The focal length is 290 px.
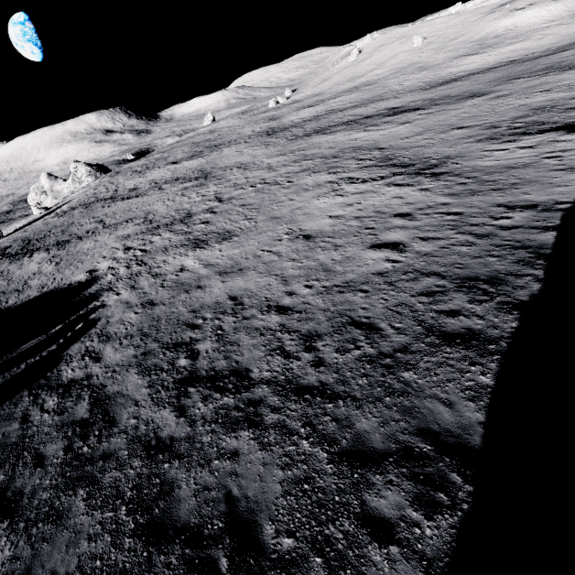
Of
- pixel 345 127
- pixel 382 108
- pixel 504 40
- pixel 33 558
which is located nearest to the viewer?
pixel 33 558

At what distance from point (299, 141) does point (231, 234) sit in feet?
86.6

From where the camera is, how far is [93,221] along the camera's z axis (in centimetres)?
3392

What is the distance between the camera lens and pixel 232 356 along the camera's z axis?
31.9 ft

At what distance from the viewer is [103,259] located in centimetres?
2207

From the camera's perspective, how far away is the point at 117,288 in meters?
17.2

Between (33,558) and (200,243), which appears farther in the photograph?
(200,243)

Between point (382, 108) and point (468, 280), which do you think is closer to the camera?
point (468, 280)

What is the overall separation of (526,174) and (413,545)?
17.1m

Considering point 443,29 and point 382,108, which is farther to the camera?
point 443,29

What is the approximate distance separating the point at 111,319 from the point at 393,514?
562 inches

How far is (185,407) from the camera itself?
27.7ft

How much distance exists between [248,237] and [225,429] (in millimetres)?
12555

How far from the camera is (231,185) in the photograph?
2995 centimetres

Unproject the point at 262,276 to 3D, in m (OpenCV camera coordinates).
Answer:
(-1.18, -0.50, 13.66)

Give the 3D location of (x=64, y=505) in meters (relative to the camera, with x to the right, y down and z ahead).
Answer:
(-5.15, 5.04, 6.83)

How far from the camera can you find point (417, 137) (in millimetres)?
25457

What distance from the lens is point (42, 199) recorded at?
238 ft

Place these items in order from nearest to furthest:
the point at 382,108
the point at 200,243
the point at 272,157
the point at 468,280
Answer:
the point at 468,280 < the point at 200,243 < the point at 272,157 < the point at 382,108

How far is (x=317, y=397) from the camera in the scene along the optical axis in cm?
730

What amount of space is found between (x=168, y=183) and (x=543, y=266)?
4221 centimetres

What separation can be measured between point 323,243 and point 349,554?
39.4 ft

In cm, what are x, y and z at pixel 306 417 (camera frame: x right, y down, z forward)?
(44, 305, 688)
